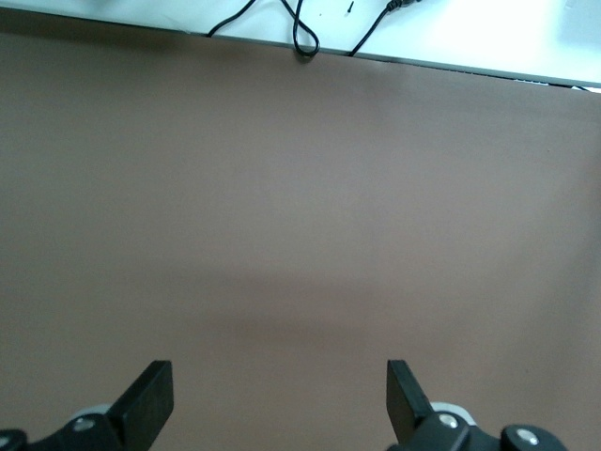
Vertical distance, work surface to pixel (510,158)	0.0 inches
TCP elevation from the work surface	15.9 inches
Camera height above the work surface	22.2 inches
